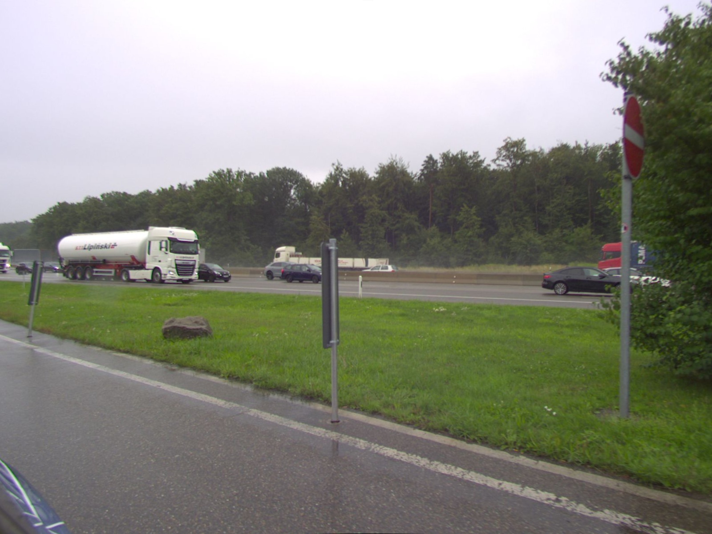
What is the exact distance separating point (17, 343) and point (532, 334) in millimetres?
11190

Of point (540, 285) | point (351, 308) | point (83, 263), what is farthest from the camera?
point (83, 263)

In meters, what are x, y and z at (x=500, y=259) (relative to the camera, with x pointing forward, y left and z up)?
(76.76, -25.33, 1.31)

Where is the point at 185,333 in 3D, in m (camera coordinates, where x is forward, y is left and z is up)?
(8.41, 3.17, -1.20)

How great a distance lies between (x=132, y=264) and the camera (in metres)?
33.5

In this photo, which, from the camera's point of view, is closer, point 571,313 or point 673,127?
point 673,127

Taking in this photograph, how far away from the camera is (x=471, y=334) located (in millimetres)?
9860

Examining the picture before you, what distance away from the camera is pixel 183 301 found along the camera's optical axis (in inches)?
824

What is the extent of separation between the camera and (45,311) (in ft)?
49.6

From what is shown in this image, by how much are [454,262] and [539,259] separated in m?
14.0

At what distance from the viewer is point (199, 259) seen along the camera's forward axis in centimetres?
7430

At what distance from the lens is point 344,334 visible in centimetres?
933

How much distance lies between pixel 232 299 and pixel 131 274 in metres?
16.5

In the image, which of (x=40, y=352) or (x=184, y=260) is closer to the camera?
(x=40, y=352)

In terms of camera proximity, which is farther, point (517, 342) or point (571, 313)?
point (571, 313)

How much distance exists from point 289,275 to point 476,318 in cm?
2459

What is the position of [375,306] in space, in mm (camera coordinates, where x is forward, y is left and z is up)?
(16492, -759, -1415)

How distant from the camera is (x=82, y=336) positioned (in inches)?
387

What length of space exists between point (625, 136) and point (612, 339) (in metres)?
7.50

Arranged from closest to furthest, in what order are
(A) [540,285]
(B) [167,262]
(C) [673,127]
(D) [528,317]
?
1. (C) [673,127]
2. (D) [528,317]
3. (A) [540,285]
4. (B) [167,262]

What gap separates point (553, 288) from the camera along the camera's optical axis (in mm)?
22073

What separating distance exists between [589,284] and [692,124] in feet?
62.5

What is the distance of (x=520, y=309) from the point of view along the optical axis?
47.4 feet
